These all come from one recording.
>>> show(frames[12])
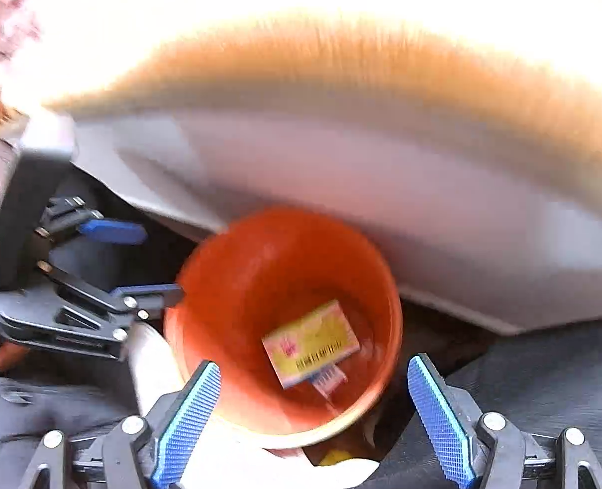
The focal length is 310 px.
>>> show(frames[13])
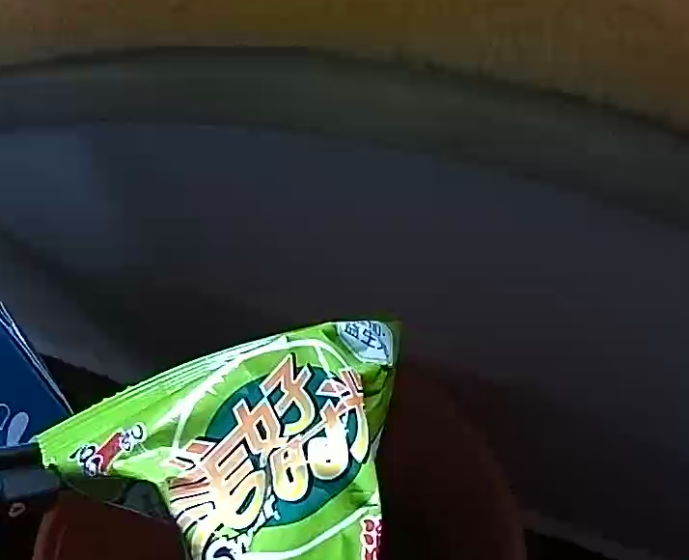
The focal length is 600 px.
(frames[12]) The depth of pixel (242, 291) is three hundred eighty-one millimetres.
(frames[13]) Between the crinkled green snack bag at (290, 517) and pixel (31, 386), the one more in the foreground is the crinkled green snack bag at (290, 517).
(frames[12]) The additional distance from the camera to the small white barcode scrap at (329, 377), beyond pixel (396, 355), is one hundred fifteen millimetres.
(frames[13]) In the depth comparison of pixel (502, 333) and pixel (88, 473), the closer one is pixel (88, 473).
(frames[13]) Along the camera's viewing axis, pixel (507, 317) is two hundred twenty-four millimetres out.
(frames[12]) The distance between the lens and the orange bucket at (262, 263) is three hundred seventy-eight millimetres.
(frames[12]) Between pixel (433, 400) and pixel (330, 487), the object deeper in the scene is pixel (330, 487).
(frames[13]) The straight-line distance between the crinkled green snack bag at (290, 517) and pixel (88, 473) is thirty-seven millimetres.
